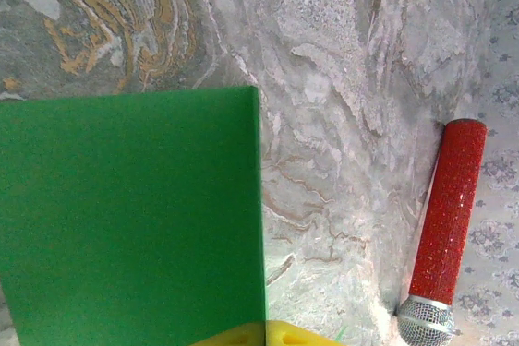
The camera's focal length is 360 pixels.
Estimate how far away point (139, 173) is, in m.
0.10
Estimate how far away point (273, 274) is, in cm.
17.7
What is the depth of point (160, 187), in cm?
10.6
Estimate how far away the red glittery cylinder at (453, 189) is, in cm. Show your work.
True size: about 18.1 cm
Edges: (430, 299), (468, 119)
Size in the image = sqrt((468 - 430)^2 + (299 - 119)^2) = 184 px
Depth = focal length * true size / size in the image = 360 * 18.1 / 184 = 35.4 cm
